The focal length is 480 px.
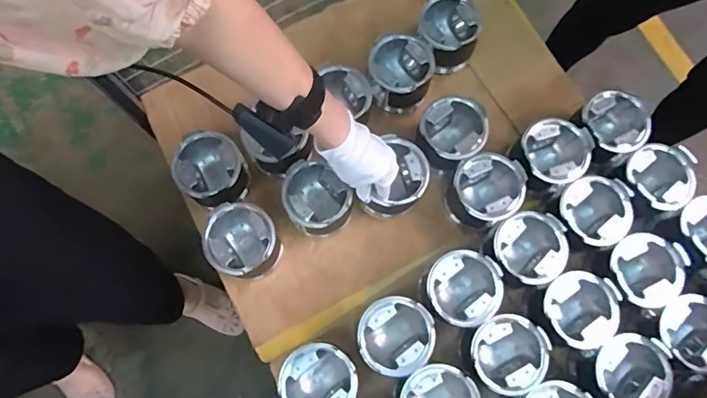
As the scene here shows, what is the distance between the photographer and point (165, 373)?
3.964 feet

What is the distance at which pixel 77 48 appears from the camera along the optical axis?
0.989 ft

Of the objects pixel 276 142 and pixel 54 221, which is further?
pixel 54 221

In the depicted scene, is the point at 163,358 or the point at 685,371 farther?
the point at 163,358

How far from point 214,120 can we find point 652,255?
27.91 inches

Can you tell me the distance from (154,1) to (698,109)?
1.073 meters

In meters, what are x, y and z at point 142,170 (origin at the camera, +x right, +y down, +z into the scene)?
(-0.624, -0.084, 1.407)

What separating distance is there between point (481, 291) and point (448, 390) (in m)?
0.141

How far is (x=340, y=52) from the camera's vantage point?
886 mm

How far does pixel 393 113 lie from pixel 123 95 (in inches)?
16.99

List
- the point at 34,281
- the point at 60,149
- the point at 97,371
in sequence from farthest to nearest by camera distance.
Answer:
the point at 60,149 > the point at 97,371 > the point at 34,281

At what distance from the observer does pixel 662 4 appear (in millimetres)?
871

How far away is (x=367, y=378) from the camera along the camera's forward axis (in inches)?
27.42

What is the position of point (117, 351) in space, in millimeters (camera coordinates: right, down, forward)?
(-601, 389, 1212)

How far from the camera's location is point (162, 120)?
809 millimetres

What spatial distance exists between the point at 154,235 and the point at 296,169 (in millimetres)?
873

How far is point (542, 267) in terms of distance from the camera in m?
0.646

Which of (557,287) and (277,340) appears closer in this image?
(557,287)

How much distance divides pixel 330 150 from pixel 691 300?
0.518m

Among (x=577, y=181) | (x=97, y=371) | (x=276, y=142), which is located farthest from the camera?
(x=97, y=371)

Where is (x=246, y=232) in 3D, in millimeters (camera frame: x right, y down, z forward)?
(-159, 50, 706)

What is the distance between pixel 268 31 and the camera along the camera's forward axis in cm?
42.4

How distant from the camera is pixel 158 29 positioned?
31.5 cm
